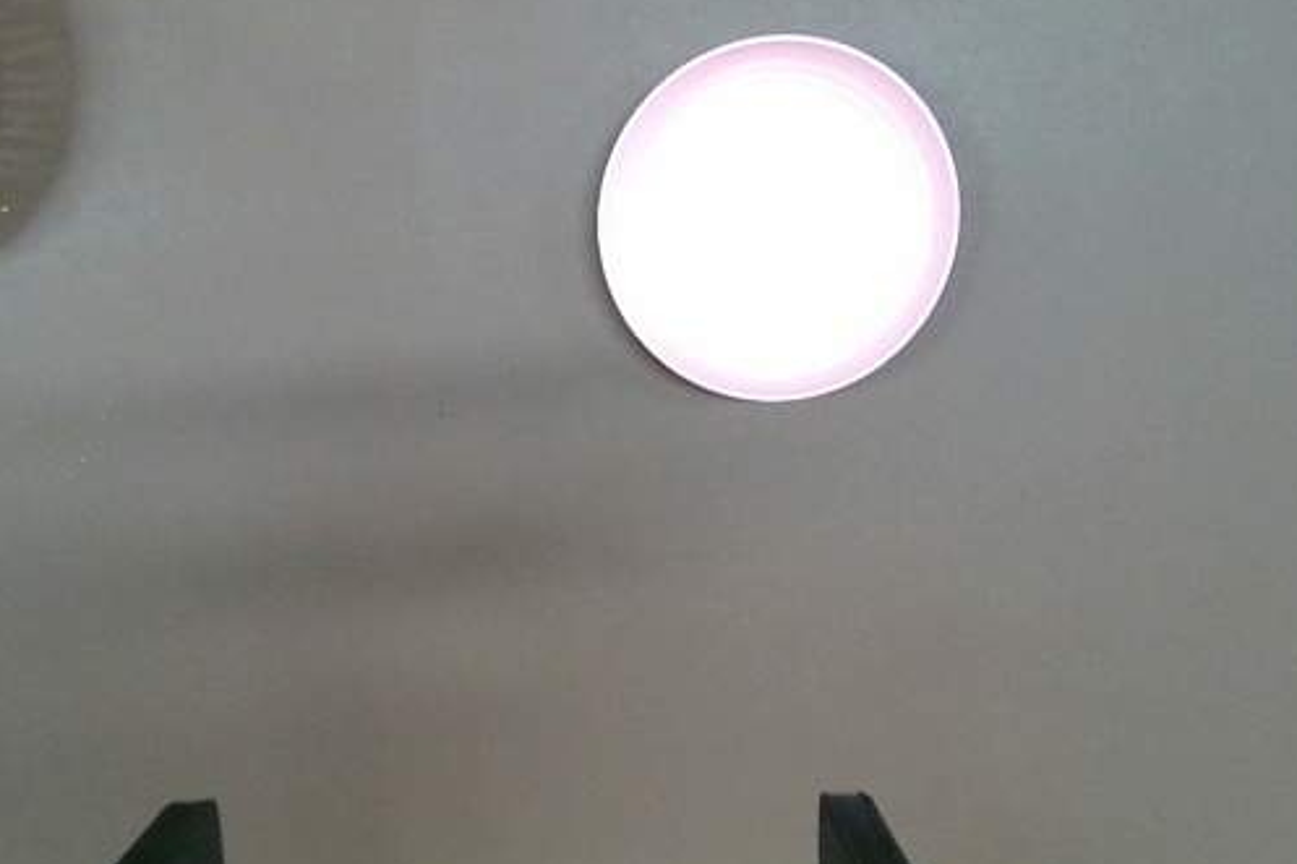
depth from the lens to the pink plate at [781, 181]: 0.560 metres.
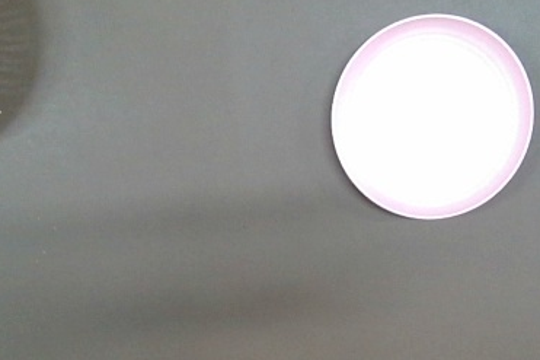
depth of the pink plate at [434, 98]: 0.559 metres.
